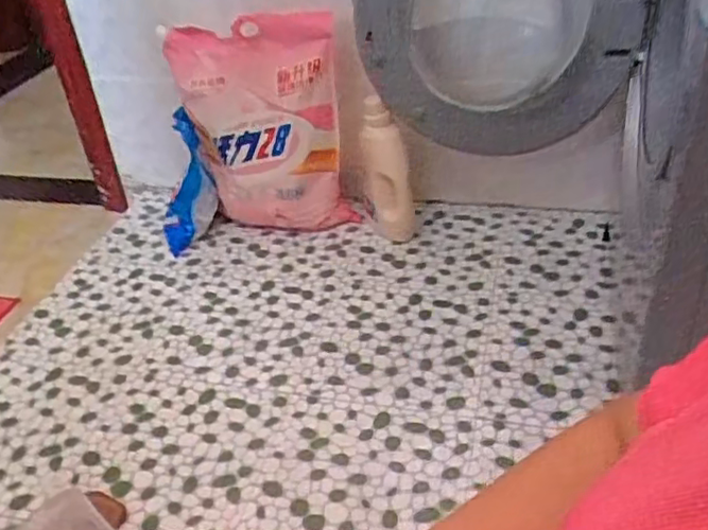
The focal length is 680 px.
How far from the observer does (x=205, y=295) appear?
1399 mm

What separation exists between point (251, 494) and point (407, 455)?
0.24 meters

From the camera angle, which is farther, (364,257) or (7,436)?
(364,257)

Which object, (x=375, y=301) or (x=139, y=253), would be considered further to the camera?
(x=139, y=253)

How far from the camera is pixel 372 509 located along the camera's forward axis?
95.1cm

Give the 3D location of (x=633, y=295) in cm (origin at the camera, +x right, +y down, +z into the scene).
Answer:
(52.7, 5.7, 128.1)

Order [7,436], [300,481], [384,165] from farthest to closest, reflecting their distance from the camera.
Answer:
[384,165] > [7,436] > [300,481]

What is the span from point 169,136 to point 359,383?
0.89m

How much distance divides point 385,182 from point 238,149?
331 mm

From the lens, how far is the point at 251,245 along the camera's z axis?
154.4 centimetres

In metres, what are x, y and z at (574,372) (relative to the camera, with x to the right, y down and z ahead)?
(0.370, 0.181, 1.138)

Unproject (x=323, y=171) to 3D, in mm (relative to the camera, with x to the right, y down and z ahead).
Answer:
(-67, -205, 1482)

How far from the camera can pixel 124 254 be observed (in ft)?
5.09

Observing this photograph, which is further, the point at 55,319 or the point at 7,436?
the point at 55,319

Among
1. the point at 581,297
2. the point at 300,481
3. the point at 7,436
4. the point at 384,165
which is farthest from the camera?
the point at 384,165

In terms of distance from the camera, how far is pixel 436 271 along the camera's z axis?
141.6 centimetres

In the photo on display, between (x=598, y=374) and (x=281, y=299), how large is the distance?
610 millimetres

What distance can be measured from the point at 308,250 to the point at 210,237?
0.25m

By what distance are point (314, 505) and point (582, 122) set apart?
89.4 centimetres

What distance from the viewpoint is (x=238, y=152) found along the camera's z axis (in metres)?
1.49

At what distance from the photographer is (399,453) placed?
102.5 centimetres

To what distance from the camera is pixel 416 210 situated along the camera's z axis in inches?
61.58

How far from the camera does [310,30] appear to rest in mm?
1445
